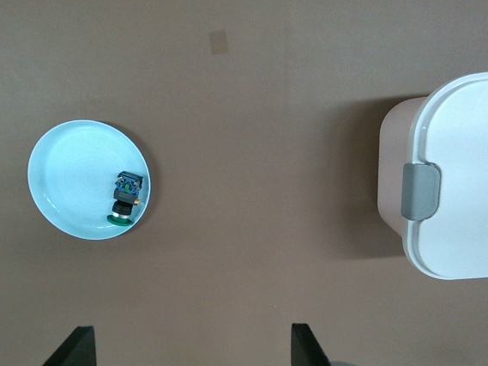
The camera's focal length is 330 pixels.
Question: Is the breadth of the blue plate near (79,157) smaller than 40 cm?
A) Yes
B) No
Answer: A

